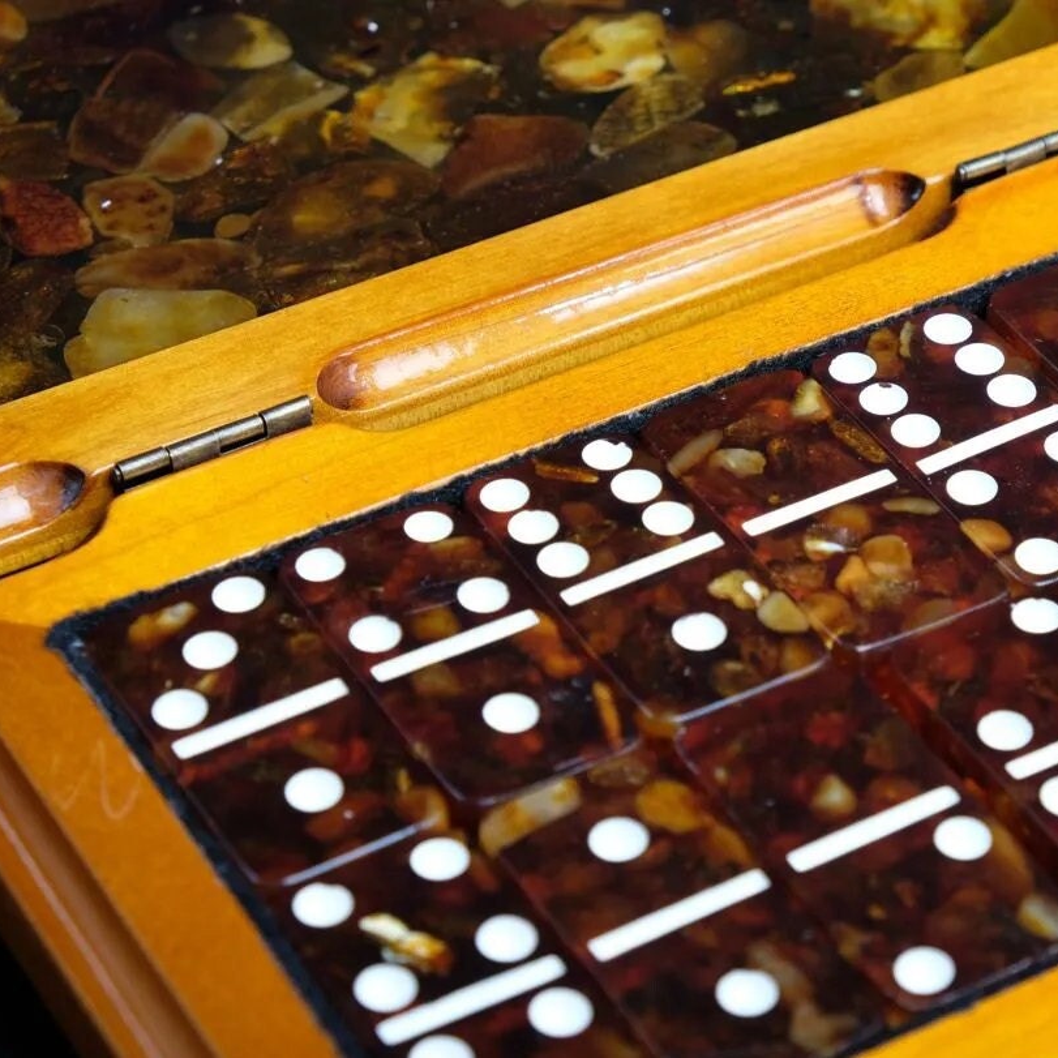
Give an estimate of the overall length of the hinge pin @ x=211, y=442. Measure in inches. Return JSON.
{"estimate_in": 1.0}
